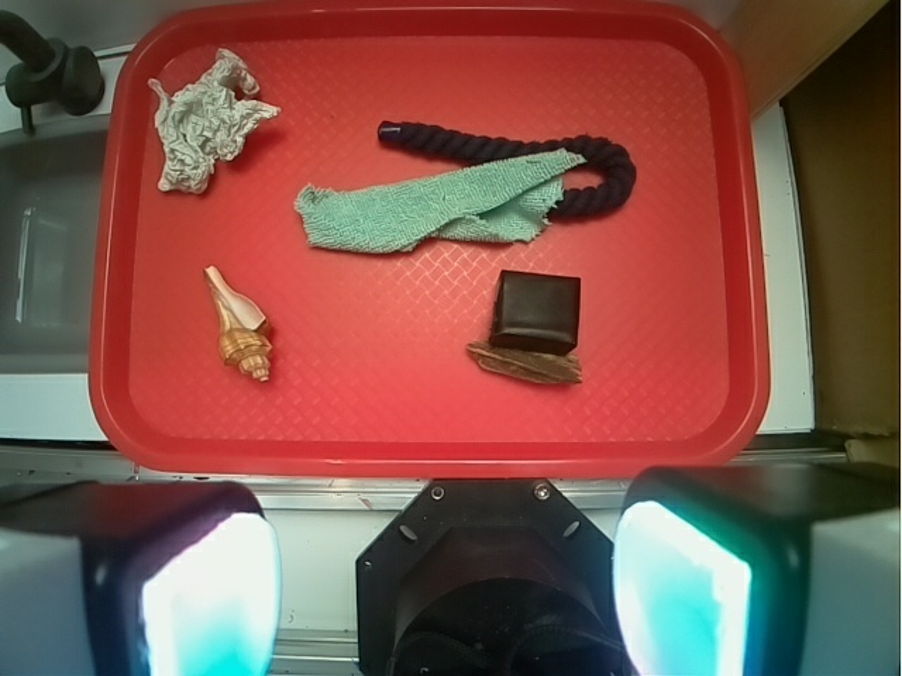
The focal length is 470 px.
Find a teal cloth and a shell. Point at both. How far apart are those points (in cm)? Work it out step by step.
Teal cloth: pixel (437, 211), depth ≈ 30.9 cm
Shell: pixel (238, 328), depth ≈ 29.6 cm
Difference across the image ≈ 14.9 cm
Depth difference = 30.9 - 29.6 = 1.3 cm
Straight-line distance = sqrt(difference across the image^2 + depth difference^2) = sqrt(14.9^2 + 1.3^2) = 15.0 cm
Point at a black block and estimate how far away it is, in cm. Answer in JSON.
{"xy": [537, 311], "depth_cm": 27.8}
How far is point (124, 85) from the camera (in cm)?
31.6
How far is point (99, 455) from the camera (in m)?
0.317
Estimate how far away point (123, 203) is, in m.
0.312
